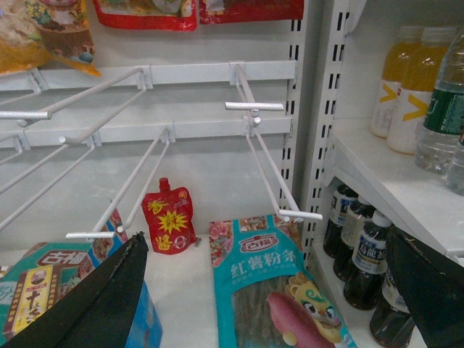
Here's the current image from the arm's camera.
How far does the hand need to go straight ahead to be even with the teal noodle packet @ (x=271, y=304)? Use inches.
8.6in
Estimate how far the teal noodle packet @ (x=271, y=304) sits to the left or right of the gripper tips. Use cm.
4.4cm to the right
